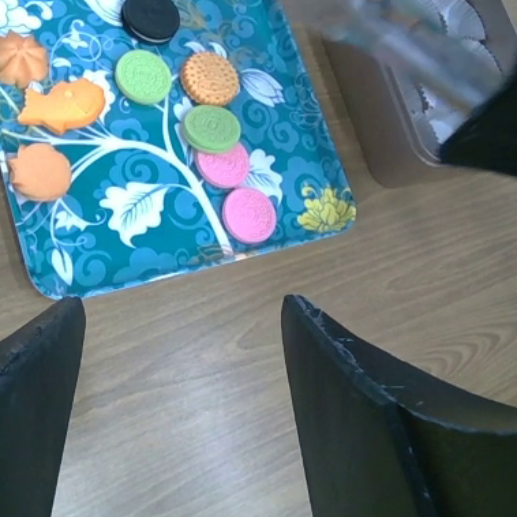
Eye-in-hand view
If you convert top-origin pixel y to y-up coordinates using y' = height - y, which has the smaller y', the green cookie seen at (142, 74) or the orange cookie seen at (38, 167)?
the orange cookie
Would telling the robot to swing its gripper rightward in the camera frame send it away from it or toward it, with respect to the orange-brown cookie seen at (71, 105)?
away from it
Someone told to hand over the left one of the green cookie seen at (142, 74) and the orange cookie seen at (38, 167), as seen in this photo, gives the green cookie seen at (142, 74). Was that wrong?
yes
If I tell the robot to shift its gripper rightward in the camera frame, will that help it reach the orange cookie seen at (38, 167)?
no
